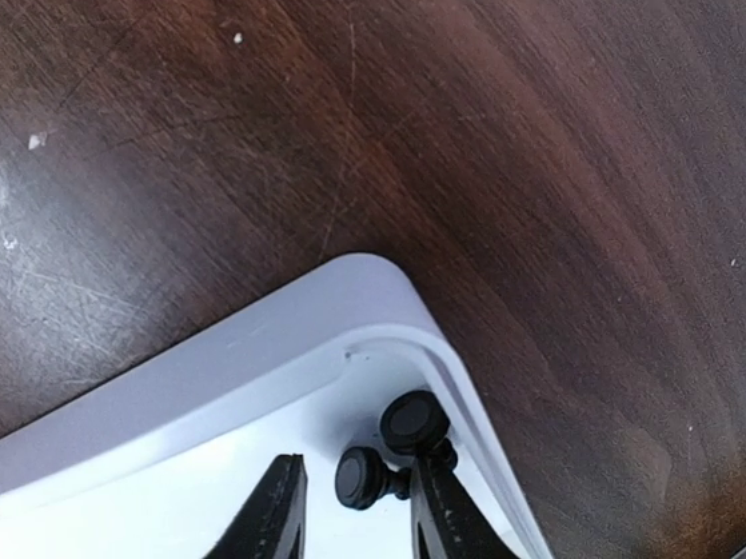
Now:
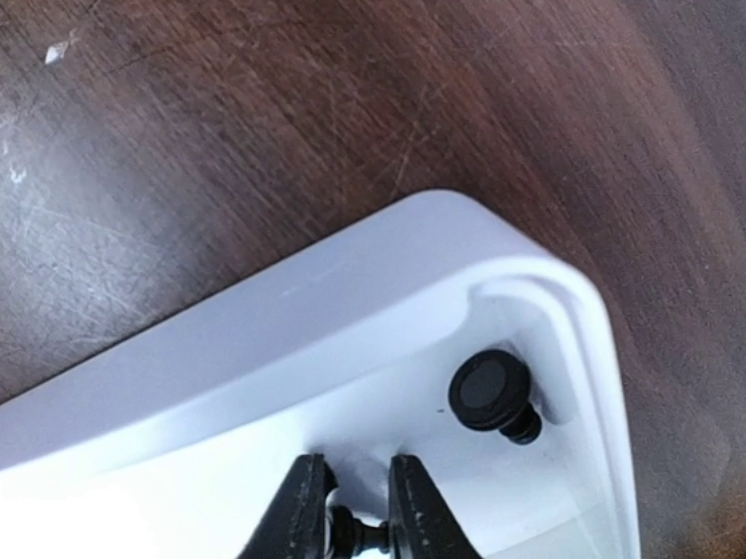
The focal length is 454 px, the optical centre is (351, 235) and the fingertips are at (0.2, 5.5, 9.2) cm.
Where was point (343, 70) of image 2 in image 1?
[274, 156]
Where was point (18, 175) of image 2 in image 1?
[9, 243]
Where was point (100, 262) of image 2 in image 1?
[84, 317]
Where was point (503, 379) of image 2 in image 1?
[427, 414]
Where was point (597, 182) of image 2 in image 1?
[501, 235]
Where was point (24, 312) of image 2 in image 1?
[20, 359]
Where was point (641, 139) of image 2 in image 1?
[543, 194]
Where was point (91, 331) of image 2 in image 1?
[78, 374]
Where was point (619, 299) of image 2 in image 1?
[532, 333]
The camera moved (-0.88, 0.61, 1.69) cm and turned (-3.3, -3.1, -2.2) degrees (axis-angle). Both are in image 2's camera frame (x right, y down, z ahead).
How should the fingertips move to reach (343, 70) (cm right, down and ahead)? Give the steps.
In image 1: (274, 156)
Lens distortion: too large to triangulate
Estimated depth ~ 7.3 cm
Right of the camera = (x - centre x) * depth / focal length = (343 - 351) * 7.3 / 454 = -0.1 cm
Down from the camera = (y - centre y) * depth / focal length = (70 - 235) * 7.3 / 454 = -2.7 cm
Offset = (right, down, depth) - fingertips = (-0.1, -2.7, 7.3) - (0.2, 5.5, 9.2) = (-0.3, -8.2, -1.9) cm
Between the fingers? no
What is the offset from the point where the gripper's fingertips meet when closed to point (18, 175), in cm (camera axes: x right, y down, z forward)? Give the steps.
In image 1: (9, 243)
Lens distortion: too large to triangulate
Estimated depth ~ 7.7 cm
Right of the camera ~ -7.0 cm
Down from the camera ~ -1.3 cm
Offset = (right, down, depth) - fingertips = (-7.0, -1.3, 7.7) - (0.2, 5.5, 9.2) = (-7.2, -6.8, -1.5) cm
Between the fingers? no
